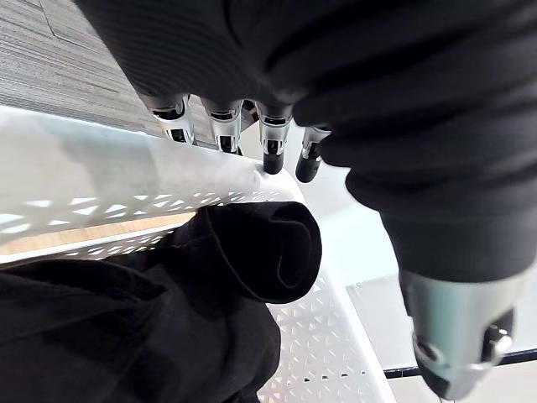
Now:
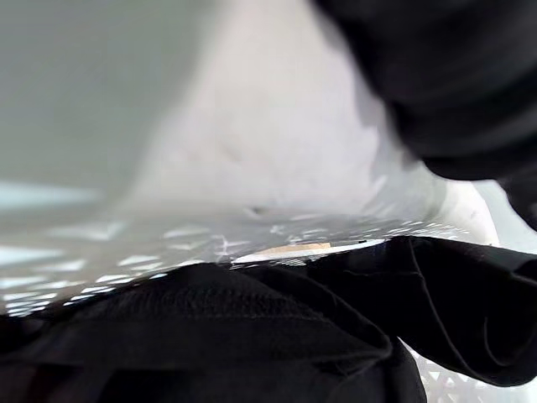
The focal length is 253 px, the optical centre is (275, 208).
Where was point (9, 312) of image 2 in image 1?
out of view
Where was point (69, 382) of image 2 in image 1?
out of view
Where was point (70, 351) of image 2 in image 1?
out of view
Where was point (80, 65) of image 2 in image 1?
out of view
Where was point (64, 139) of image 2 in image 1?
out of view
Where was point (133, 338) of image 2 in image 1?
out of view
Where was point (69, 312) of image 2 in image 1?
out of view
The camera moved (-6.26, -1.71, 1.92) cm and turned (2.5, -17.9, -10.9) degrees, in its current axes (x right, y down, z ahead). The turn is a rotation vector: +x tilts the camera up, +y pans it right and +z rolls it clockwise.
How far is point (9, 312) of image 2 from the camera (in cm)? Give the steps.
Match in image 1: out of view, so can't triangulate
Depth by eye ≈ 6.7 cm
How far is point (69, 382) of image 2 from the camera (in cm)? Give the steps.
Match in image 1: out of view, so can't triangulate
Depth by eye ≈ 6.6 cm
